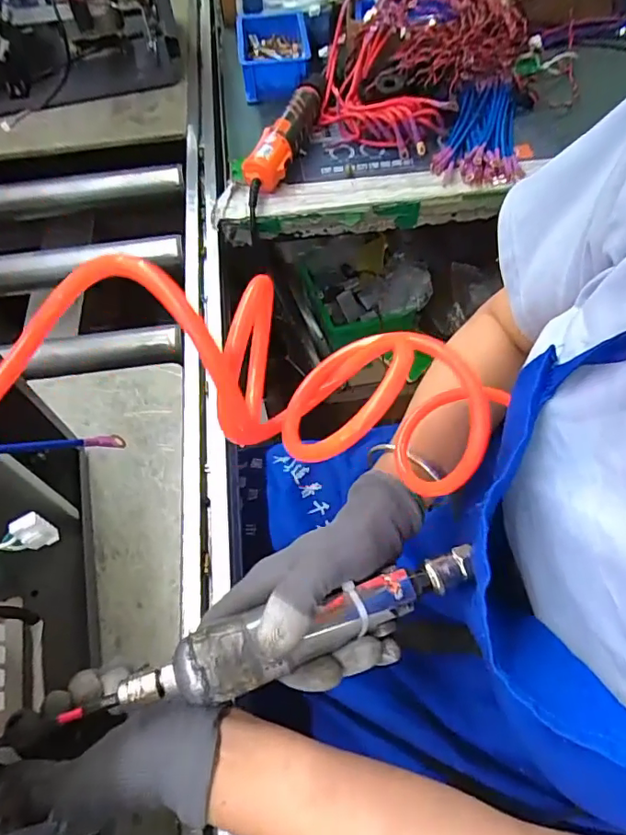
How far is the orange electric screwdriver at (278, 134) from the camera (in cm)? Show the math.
Opposite edges: (324, 78), (249, 192)
True size across the view ≈ 17.4 cm
Size in pixels = sqrt((324 - 249)^2 + (192 - 78)^2) = 136 px
Focal length ≈ 520 px
Distance = focal length * true size / size in pixels = 520 * 17.4 / 136 = 66.5 cm
